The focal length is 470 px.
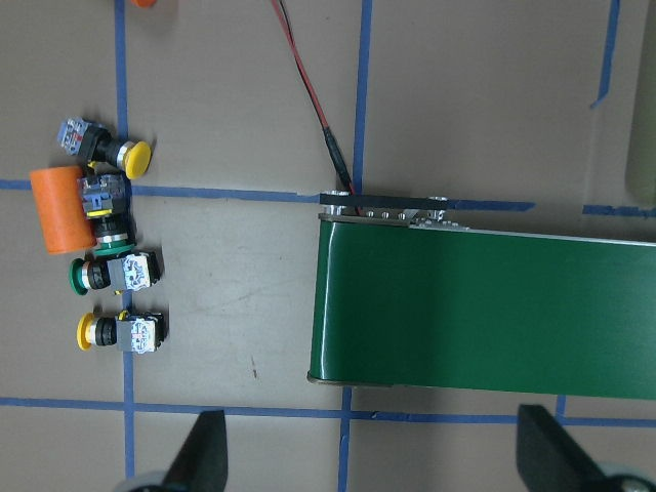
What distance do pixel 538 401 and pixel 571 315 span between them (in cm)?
14.2

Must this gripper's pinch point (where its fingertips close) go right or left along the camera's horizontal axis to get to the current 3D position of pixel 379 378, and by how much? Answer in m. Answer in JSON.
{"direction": "right", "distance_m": 0.033}

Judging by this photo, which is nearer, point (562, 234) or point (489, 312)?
point (489, 312)

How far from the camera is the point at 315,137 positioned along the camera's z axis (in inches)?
19.32

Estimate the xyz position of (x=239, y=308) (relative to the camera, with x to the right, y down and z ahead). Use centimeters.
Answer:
(-10.2, 6.9, 51.9)

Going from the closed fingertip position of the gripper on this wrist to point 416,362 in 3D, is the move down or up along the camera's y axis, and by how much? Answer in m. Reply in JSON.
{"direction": "down", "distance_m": 0.052}

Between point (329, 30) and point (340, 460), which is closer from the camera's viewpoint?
point (329, 30)

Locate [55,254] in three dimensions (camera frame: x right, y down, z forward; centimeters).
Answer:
(-30.0, 1.0, 51.3)

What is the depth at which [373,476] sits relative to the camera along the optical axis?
547 millimetres

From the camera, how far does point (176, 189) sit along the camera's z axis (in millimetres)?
500

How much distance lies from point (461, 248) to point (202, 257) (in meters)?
0.270

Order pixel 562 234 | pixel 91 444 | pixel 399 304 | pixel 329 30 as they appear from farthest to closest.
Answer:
pixel 91 444
pixel 562 234
pixel 329 30
pixel 399 304

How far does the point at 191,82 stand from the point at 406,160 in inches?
9.22

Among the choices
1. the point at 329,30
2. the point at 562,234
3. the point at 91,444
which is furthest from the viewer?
the point at 91,444

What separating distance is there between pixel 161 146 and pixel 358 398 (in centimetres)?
34.7

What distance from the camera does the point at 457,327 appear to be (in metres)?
0.443

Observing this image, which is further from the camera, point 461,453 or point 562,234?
point 461,453

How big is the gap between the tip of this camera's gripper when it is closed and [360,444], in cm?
41.8

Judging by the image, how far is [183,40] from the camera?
1.556 ft

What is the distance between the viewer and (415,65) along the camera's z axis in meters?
0.481

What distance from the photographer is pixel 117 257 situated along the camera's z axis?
495 mm

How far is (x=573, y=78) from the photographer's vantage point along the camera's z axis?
484mm

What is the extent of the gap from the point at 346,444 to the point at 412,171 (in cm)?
31.6

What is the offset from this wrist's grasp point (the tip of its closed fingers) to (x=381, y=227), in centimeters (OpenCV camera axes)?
(3.3, -7.5, 26.7)

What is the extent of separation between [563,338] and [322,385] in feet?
0.833

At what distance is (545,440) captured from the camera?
125 mm

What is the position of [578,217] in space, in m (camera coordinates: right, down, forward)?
(0.263, -0.029, 0.506)
